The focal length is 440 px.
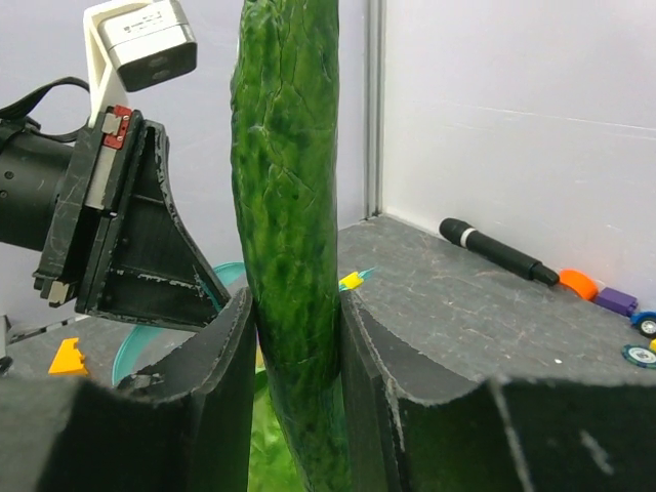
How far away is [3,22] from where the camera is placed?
525mm

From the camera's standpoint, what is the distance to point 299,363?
0.126 metres

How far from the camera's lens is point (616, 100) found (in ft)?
1.880

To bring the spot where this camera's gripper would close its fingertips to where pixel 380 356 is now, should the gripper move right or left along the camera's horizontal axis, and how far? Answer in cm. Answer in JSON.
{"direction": "right", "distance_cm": 2.0}

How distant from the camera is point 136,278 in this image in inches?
8.68

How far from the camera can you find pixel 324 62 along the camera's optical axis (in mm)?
101

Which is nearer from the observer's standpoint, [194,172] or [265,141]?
[265,141]

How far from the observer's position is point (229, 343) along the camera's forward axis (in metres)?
0.094

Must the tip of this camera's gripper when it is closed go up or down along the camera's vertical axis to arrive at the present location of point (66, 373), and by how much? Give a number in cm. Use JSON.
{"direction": "down", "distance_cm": 13.2}

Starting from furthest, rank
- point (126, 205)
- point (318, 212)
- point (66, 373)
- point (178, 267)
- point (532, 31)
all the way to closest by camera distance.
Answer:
point (532, 31) → point (66, 373) → point (178, 267) → point (126, 205) → point (318, 212)

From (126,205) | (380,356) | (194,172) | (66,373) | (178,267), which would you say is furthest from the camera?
(194,172)

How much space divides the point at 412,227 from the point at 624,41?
17.39 inches

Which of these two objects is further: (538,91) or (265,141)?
(538,91)

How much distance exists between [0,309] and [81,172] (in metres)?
0.605

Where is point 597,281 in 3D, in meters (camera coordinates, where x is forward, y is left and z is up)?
(0.658, -0.388, -0.051)

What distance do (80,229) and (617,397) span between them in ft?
0.701

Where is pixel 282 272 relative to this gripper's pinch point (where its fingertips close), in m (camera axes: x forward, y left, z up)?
(-0.032, 0.002, 0.010)

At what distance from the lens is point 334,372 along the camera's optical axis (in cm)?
13.3

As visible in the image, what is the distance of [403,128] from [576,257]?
38.8 cm

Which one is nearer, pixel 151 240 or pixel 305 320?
pixel 305 320

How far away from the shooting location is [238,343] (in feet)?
0.314

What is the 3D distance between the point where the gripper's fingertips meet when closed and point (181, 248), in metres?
0.106

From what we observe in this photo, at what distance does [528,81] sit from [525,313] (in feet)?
1.091

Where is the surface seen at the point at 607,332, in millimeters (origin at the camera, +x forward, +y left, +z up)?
(577, -353, -110)

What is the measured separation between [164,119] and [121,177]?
0.538 m

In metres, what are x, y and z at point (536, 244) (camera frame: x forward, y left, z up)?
(0.721, -0.331, 0.002)

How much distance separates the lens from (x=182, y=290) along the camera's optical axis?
0.231 m
